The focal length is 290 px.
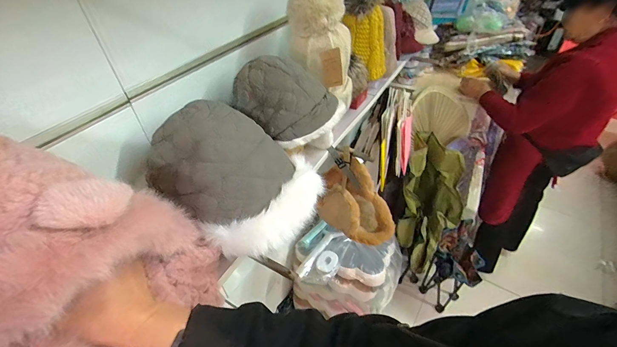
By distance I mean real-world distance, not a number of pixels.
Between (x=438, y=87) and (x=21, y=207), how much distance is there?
1376mm

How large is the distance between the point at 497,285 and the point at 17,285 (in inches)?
78.96

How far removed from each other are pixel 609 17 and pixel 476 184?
4.270 ft

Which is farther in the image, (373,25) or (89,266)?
(373,25)

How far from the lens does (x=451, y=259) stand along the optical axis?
4.499ft

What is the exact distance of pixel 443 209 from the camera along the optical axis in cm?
144.9

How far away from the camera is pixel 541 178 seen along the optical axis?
1345 mm

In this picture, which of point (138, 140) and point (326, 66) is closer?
point (138, 140)

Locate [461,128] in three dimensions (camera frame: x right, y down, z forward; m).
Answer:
(0.732, -0.214, 1.406)

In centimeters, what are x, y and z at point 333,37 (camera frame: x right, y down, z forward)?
(5.2, -28.5, 61.7)

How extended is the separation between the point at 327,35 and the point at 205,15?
0.785 feet

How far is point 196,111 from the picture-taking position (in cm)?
42.6

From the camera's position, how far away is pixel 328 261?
120.8cm

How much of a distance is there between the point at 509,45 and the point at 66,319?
1.794 meters

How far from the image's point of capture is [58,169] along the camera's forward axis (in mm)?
302

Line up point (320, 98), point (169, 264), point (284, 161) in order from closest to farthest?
point (169, 264)
point (284, 161)
point (320, 98)

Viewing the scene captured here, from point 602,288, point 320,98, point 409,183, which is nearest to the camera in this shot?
point 320,98

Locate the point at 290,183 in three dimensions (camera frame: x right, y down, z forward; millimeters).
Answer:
(-29, 17, 476)

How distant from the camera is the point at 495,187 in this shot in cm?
148.6

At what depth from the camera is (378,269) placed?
1.212 metres

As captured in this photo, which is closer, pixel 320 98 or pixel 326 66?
pixel 320 98

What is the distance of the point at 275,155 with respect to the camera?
49.2 cm

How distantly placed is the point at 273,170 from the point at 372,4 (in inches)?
19.21
